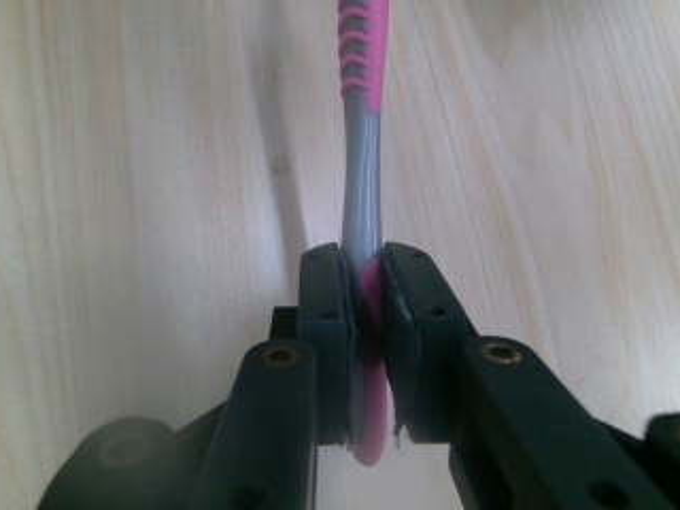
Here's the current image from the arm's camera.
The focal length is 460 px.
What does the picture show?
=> A black robotic gripper holds a pink and grey handle, which looks like a toothbrush's, above a pale wood-grain surface.
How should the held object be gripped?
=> Squeeze it gently but firmly around its narrow handle so it doesn't slip or twist.
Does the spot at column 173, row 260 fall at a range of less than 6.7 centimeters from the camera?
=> No
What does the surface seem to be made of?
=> Light wood or wood-look laminate
